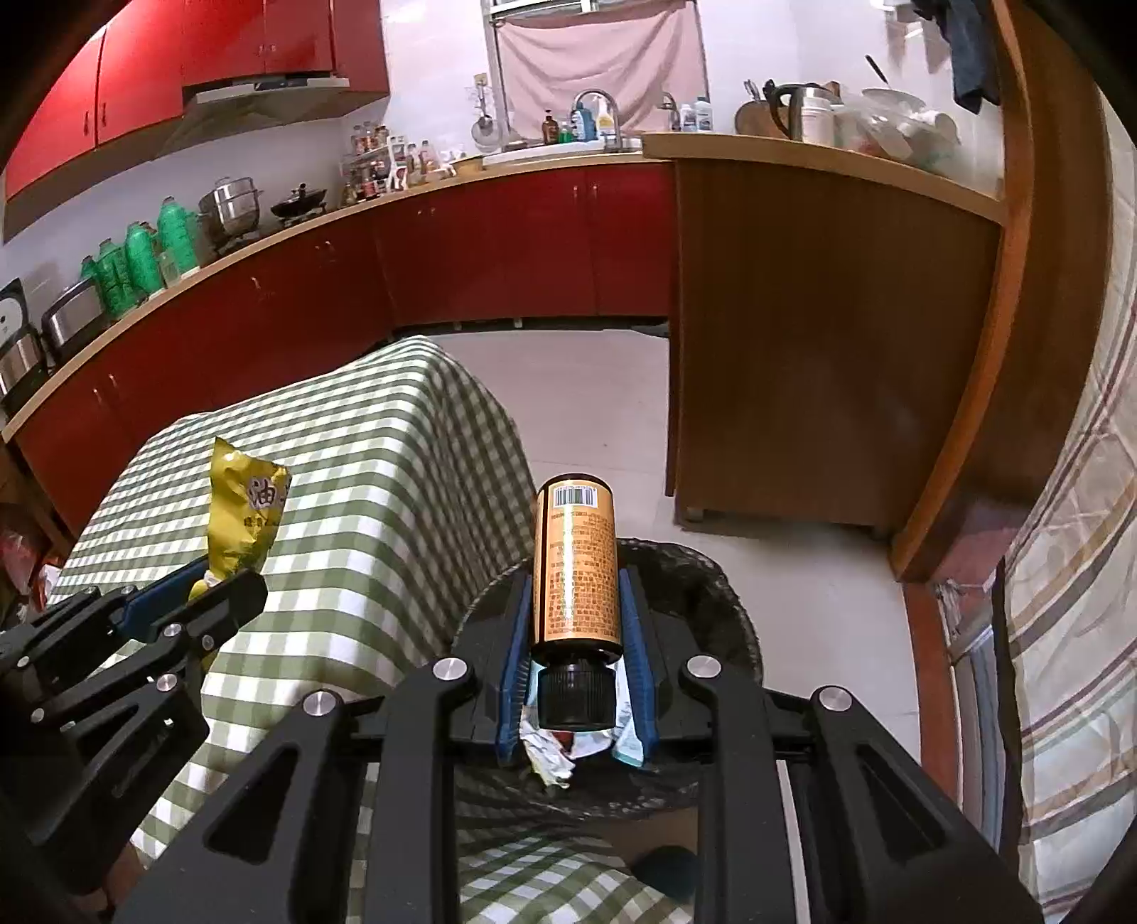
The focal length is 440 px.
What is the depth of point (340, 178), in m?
1.808
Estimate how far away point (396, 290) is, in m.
1.891
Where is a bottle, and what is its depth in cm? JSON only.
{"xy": [574, 563], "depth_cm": 10.9}
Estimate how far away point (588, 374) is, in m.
1.546
